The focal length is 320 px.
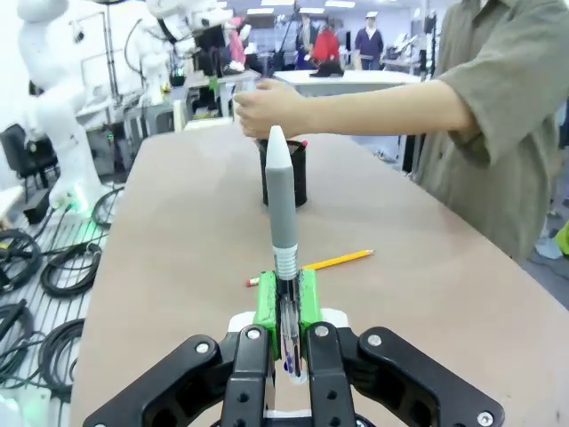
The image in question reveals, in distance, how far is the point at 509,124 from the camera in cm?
35.0

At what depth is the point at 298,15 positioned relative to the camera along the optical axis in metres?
4.600

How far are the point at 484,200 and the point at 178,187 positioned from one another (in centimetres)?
60.0

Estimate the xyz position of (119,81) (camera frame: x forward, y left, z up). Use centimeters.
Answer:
(257.9, 157.5, 132.1)

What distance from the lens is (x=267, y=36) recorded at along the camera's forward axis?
4771mm

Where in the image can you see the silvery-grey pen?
(284, 204)

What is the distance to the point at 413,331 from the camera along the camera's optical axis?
0.316 metres

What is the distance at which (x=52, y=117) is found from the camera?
677mm

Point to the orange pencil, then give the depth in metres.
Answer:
(330, 262), 0.419 metres

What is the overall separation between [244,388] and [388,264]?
36.8 centimetres

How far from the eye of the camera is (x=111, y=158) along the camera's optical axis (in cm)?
291.1

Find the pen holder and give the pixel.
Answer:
[299, 178]

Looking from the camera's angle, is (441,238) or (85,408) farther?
(441,238)

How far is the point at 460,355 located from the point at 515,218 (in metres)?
0.330

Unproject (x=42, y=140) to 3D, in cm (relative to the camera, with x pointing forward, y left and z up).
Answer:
(197.8, 192.7, 63.7)

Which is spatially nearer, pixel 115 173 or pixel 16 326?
pixel 16 326

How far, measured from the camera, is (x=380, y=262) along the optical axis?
420 mm

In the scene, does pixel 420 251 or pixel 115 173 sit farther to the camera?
pixel 115 173

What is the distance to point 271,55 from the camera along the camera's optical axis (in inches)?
193.89
